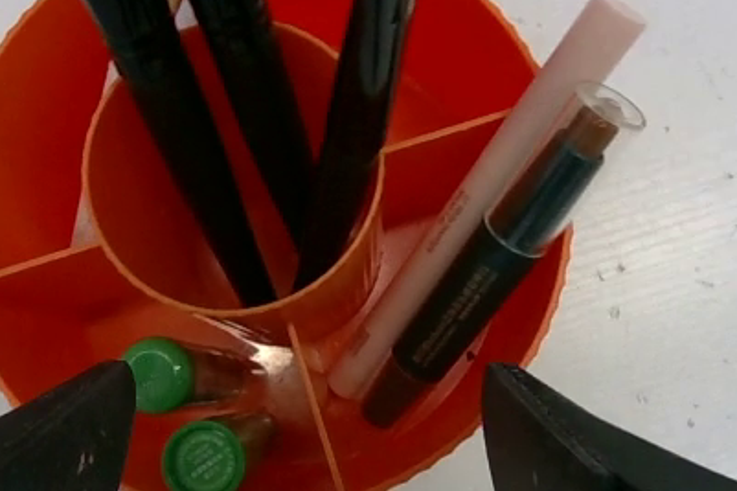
- In the picture, do the jaws of the gripper sit to the left or to the right of the orange tub seen at <15, 160>?
= right
- On the screen, to get to the dark pencil seen at <493, 262>, which vertical direction does the pink stick seen at <511, 142> need to take?
= down
- Judging by the image, which way, down or up, should the orange tub seen at <15, 160> go to reach the dark pencil seen at <493, 262>?
= down
- Can you say whether moving the gripper left would take it toward the dark pencil seen at <493, 262>?
= No.
- What's the horizontal direction, as seen in this image, that the pink stick seen at <511, 142> should be moved to line up with the gripper?
= left
